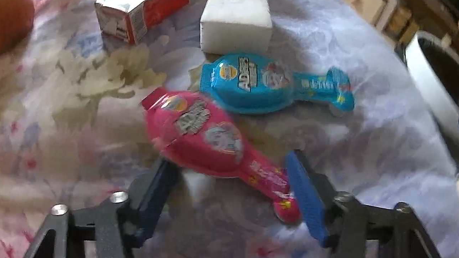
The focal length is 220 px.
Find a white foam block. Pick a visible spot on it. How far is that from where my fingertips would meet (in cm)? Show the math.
Where the fingertips would meet: pixel (229, 157), depth ≈ 13.1 cm
White foam block: pixel (234, 21), depth ≈ 16.4 cm
Ahead = object depth − fingertip depth = 16.4 − 13.1 = 3.3 cm
Right of the fingertips ≈ 0.4 cm
Down from the fingertips ≈ -9.5 cm
Distance = √(ahead² + right² + down²) = √(3.3² + 0.4² + (-9.5)²) = 10.1 cm
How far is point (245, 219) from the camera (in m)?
0.114
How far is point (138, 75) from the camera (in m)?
0.165
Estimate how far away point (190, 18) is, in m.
0.212
